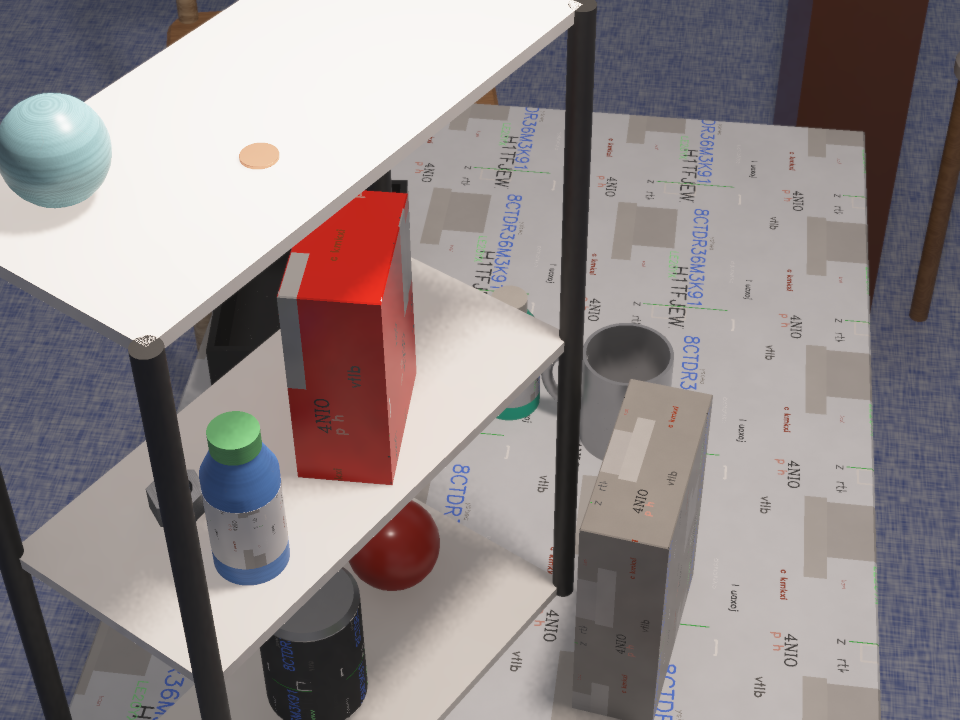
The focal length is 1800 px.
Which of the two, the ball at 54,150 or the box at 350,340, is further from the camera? the box
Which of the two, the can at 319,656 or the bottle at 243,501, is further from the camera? the can
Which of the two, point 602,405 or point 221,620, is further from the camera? point 602,405
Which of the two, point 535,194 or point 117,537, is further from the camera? point 535,194
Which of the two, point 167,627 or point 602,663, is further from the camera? point 602,663
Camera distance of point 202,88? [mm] around 981 millimeters
